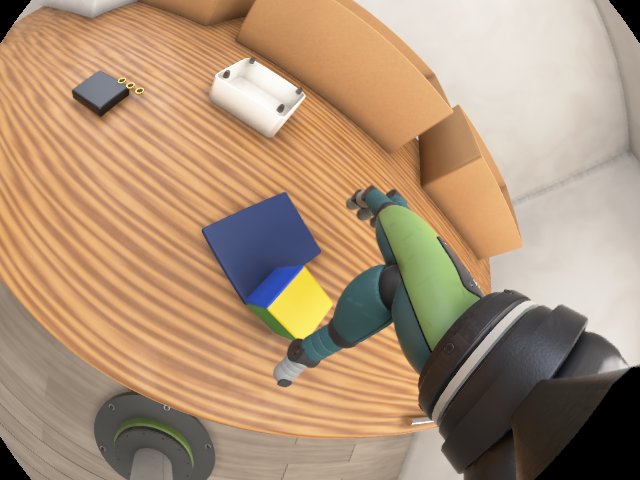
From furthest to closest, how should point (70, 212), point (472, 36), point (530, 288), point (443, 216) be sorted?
point (530, 288), point (472, 36), point (443, 216), point (70, 212)

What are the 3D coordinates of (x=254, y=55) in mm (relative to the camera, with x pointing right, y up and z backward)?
(-145, 407, -368)

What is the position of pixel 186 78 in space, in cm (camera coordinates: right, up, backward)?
(-22.3, 26.9, -26.3)

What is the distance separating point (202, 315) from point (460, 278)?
23.1cm

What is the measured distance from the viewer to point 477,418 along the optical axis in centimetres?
3.3

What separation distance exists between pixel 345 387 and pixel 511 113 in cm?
188.5

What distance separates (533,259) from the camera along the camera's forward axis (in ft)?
4.036

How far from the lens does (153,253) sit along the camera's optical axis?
0.194 metres

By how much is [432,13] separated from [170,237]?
1642 millimetres

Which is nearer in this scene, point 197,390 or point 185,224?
point 197,390

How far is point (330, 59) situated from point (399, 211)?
0.424 metres

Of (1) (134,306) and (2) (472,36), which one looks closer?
(1) (134,306)

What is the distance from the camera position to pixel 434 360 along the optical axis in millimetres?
60

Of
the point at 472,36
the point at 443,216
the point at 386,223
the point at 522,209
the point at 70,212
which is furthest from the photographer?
the point at 522,209

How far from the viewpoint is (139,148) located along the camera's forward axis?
0.204 m

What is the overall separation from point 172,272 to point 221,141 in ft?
0.618

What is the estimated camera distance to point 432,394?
5.3 cm

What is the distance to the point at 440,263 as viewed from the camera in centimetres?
8.3

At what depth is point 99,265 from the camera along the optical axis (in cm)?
15.3

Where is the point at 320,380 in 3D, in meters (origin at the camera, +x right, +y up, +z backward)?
(0.001, -0.185, -0.259)

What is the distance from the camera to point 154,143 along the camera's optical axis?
217 mm

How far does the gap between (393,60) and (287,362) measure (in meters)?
0.495
